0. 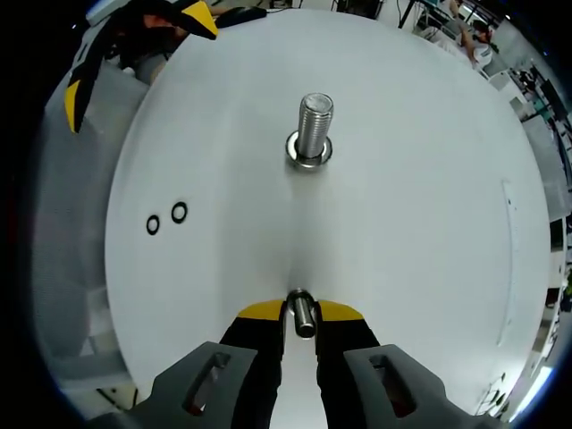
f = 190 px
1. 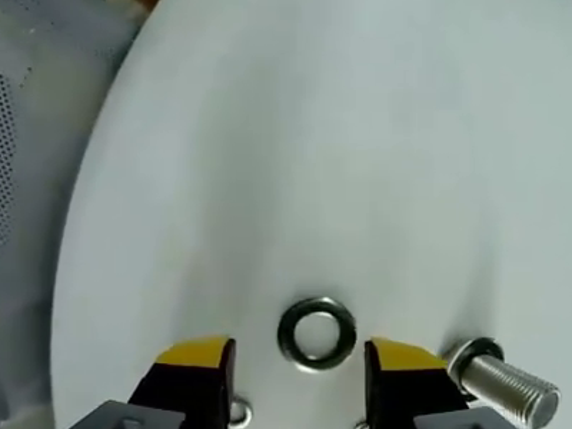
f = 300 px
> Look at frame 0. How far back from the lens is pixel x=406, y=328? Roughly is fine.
Approximately 0.13 metres.
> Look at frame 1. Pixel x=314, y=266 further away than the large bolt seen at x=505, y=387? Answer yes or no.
Yes.
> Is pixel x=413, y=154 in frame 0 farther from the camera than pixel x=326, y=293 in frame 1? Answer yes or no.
Yes.
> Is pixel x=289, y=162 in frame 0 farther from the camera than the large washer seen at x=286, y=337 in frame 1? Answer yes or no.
Yes.
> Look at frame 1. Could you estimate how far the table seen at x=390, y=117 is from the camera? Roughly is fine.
Approximately 0.14 metres.
